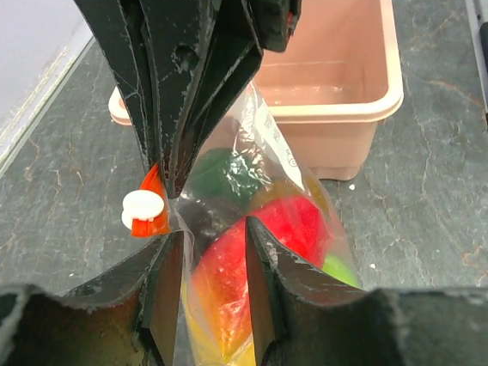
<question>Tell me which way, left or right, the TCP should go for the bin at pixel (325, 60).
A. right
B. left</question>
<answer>A</answer>
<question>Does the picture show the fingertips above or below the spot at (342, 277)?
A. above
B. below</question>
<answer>A</answer>
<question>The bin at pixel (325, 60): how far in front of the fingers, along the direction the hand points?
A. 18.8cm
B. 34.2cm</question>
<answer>B</answer>
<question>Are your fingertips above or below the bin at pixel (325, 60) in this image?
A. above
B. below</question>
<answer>B</answer>
